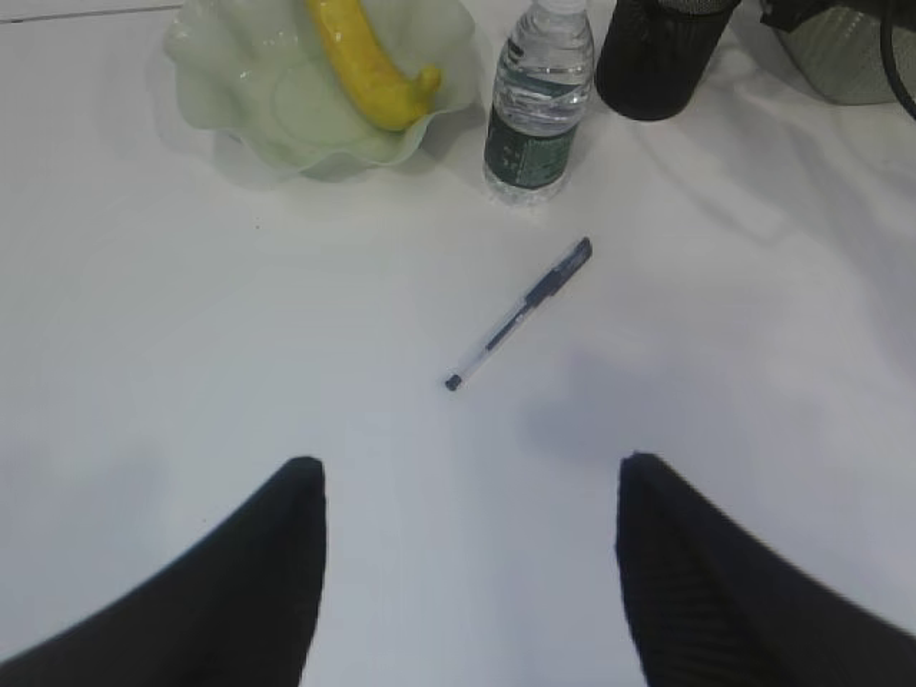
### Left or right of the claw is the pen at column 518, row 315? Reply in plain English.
Relative to my fingers, the pen at column 518, row 315 is on my right.

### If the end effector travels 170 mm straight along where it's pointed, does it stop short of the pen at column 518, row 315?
yes

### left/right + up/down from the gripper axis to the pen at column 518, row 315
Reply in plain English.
In the tool frame, pointing the fingers straight at the pen at column 518, row 315 calls for a shift of 36 mm to the right and 95 mm down.

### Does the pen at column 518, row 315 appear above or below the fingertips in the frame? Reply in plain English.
In the frame, the pen at column 518, row 315 is above the fingertips.

